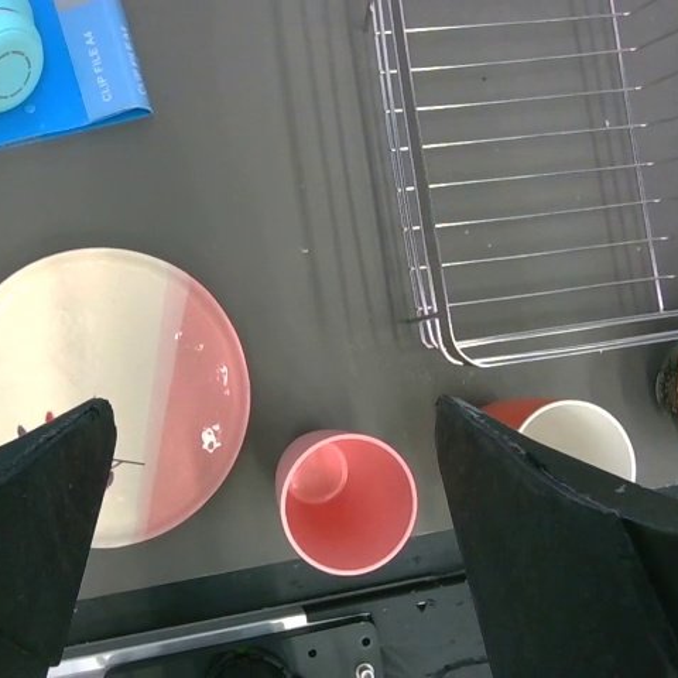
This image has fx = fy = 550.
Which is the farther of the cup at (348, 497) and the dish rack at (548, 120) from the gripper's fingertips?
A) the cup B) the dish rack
B
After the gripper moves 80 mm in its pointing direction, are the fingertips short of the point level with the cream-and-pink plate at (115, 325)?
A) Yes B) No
A
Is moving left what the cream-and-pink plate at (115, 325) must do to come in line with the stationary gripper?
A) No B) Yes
A
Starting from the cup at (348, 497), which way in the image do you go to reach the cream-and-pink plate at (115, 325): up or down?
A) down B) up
B
